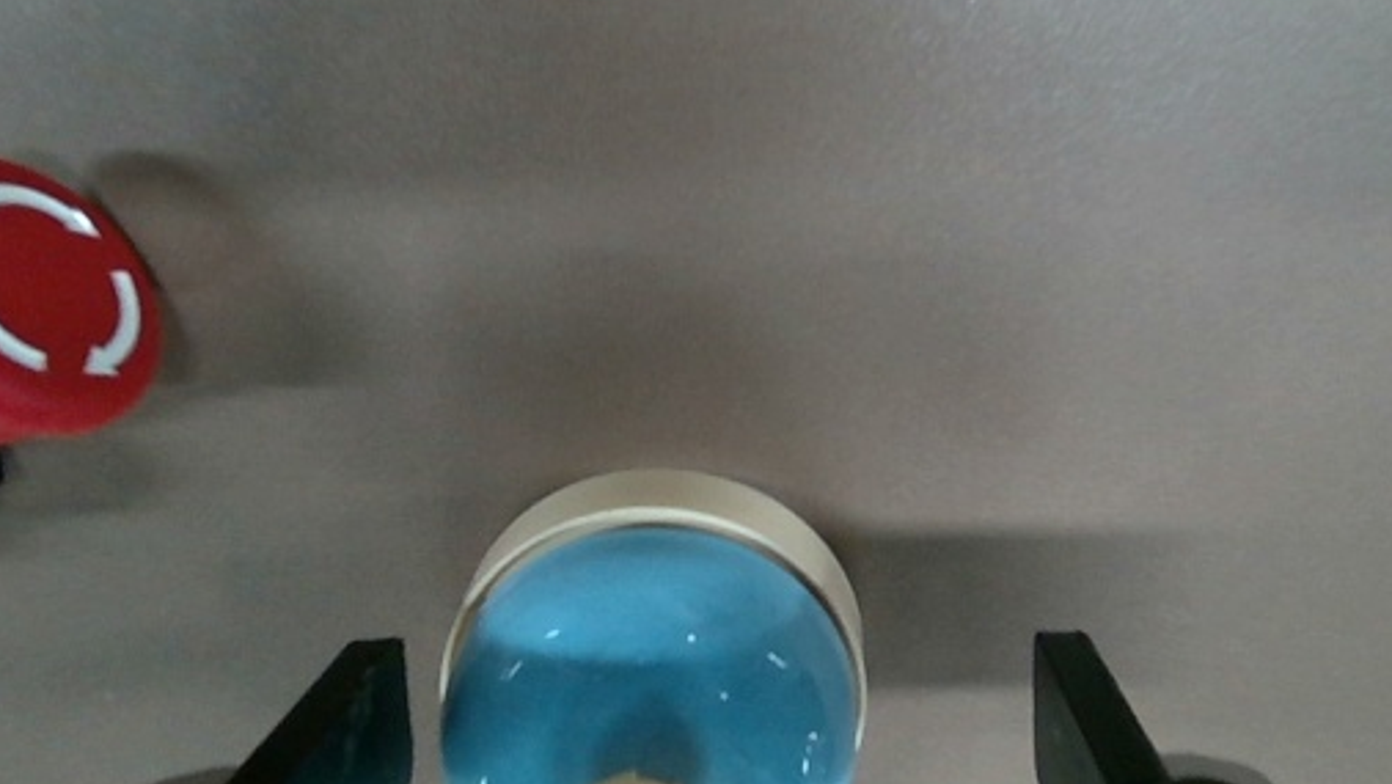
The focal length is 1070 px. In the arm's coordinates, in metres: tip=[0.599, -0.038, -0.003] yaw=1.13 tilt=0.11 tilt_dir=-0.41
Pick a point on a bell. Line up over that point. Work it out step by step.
Bell: at (656, 716)
Spot straight below the gripper: (720, 655)
Error right in the picture: about -0.007 m
Error up in the picture: about 0.010 m (measured in the arm's xy plane; from this camera angle, the point appears below the landing spot)
Picture right, in the arm's axes = (cos(yaw), sin(yaw)) = (cos(1.13), sin(1.13)) = (0.427, 0.904)
Picture up, in the arm's axes = (-sin(yaw), cos(yaw)) = (-0.904, 0.427)
Move = error right * picture right + error up * picture up = -0.007 * (0.427, 0.904) + 0.010 * (-0.904, 0.427) = (-0.012, -0.002) m
Target = tip + move = (0.599, -0.038) + (-0.012, -0.002) = (0.587, -0.040) m
Length of the move = sqrt((-0.012)^2 + (-0.002)^2) = 0.012 m
Lined up before the move (within 0.02 m)? 0.012 < 0.02, so yes
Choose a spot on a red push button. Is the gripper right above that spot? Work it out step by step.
Red push button: at (17, 295)
Spot straight below the gripper: (720, 655)
Error right in the picture: about -0.085 m
Error up in the picture: about 0.063 m
Picture right, in the arm's axes = (cos(yaw), sin(yaw)) = (cos(1.13), sin(1.13)) = (0.427, 0.904)
Picture up, in the arm's axes = (-sin(yaw), cos(yaw)) = (-0.904, 0.427)
Move = error right * picture right + error up * picture up = -0.085 * (0.427, 0.904) + 0.063 * (-0.904, 0.427) = (-0.093, -0.050) m
Target = tip + move = (0.599, -0.038) + (-0.093, -0.050) = (0.506, -0.088) m
Length of the move = sqrt((-0.093)^2 + (-0.050)^2) = 0.106 m
Lined up (within 0.02 m)? 0.106 >= 0.02, so no
